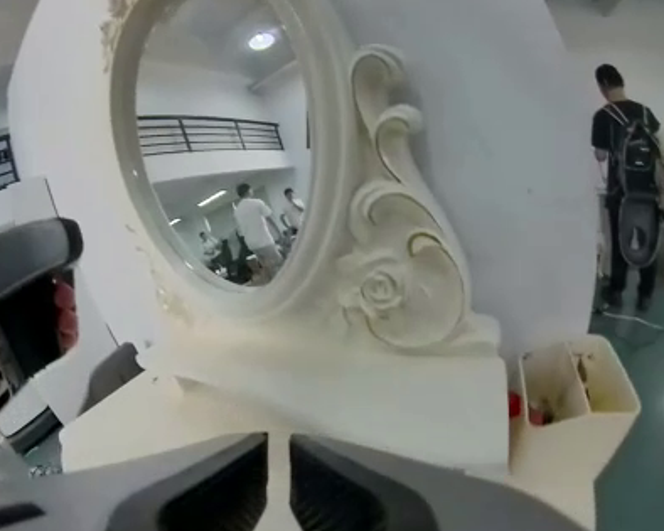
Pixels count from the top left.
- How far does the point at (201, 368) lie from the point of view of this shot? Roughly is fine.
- From the viewpoint of this photo, the point at (201, 368) is 0.41 meters away.
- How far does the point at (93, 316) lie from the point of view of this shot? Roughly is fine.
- From the viewpoint of this photo, the point at (93, 316) is 1.13 meters away.
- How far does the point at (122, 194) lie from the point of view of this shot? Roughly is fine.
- From the viewpoint of this photo, the point at (122, 194) is 0.44 meters away.
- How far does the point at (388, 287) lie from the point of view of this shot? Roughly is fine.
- From the viewpoint of this photo, the point at (388, 287) is 0.28 meters away.
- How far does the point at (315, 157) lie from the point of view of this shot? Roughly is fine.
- From the viewpoint of this photo, the point at (315, 157) is 0.27 meters away.
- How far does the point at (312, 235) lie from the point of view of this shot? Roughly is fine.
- From the viewpoint of this photo, the point at (312, 235) is 0.30 meters away.
